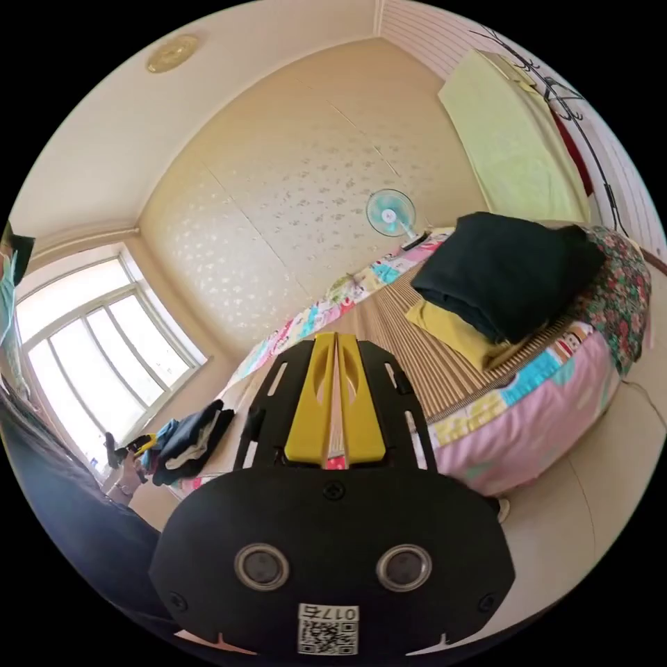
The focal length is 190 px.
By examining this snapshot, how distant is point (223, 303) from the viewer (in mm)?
2154

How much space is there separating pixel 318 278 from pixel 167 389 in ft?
7.03

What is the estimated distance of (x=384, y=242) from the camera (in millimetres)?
1612

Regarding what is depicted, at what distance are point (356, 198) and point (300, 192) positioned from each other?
1.710ft

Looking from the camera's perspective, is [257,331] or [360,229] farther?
[257,331]

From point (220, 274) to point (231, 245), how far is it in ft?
1.22

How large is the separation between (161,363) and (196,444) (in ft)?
6.03

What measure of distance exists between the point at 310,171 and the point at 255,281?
4.070 ft

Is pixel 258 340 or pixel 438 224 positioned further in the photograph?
pixel 258 340

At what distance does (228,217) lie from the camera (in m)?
1.65

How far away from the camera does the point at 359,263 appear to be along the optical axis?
5.728 ft

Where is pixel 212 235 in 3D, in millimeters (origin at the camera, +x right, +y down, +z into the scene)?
(-1315, -1159, 1755)

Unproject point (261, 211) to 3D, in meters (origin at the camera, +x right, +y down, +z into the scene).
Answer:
(-0.673, -1.259, 1.602)

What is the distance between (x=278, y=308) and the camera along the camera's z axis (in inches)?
82.09

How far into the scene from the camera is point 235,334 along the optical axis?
92.05 inches

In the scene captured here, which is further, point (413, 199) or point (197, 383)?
point (197, 383)

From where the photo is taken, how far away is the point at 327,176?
1379 millimetres

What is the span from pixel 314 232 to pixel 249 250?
712 mm

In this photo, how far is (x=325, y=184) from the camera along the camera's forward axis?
4.663 ft

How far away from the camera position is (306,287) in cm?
193.3

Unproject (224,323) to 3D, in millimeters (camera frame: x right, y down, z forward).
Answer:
(-1367, -214, 2290)
